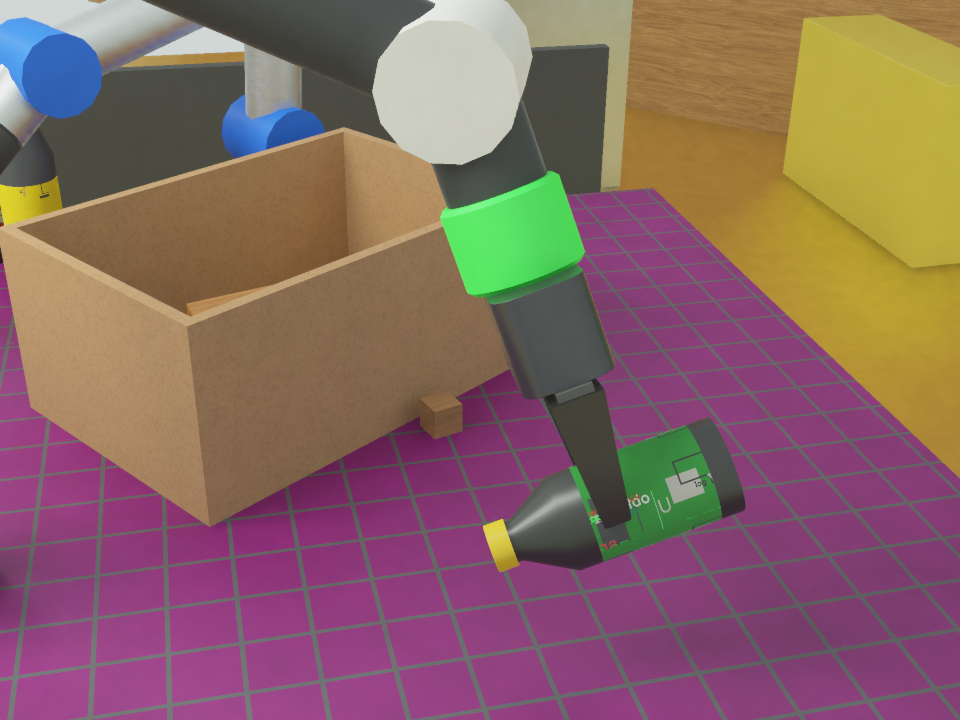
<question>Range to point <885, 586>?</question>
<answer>868 millimetres.</answer>
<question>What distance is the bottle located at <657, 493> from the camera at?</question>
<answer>712 millimetres.</answer>
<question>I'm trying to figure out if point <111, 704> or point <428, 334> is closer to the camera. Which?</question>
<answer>Point <111, 704>.</answer>
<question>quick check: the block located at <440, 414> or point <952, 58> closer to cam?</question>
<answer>The block located at <440, 414>.</answer>
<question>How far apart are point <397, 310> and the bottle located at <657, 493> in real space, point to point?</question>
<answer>356 millimetres.</answer>
